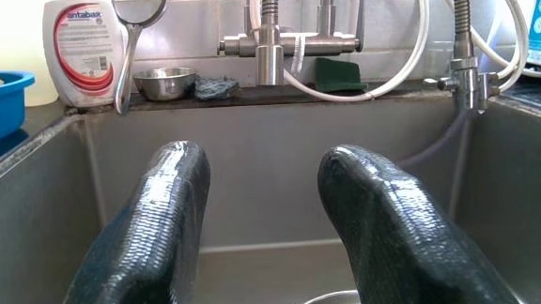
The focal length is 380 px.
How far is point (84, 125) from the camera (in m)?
0.472
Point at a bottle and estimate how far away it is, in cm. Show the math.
Location: (83, 35)
Opposite edges: (43, 26), (118, 22)
Size in the image = sqrt((118 - 43)**2 + (26 - 22)**2) = 75 px
Actual size ~ 8.5 cm
Depth = focal length * actual size / size in the image = 380 * 8.5 / 75 = 43.1 cm
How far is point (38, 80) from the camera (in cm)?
47.1
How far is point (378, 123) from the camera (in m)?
0.505
